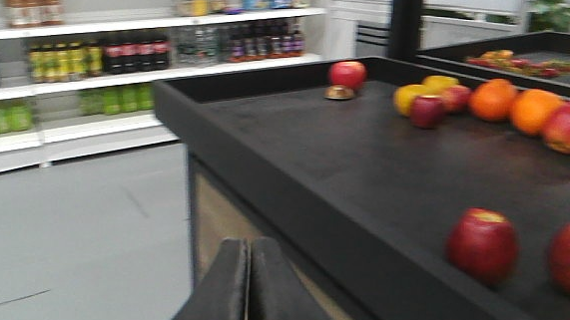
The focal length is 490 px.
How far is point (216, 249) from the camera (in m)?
1.210
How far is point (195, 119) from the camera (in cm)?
100.0
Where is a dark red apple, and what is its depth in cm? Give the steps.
Pixel: (426, 108)
Edge pixels: (409, 111), (445, 111)
Apparent span = 445 - 409 = 36 px
Real span ~ 7.5 cm
Distance from the camera = focal length * real span / apparent span = 490 * 7.5 / 36 = 102.1 cm
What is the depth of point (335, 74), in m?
1.346
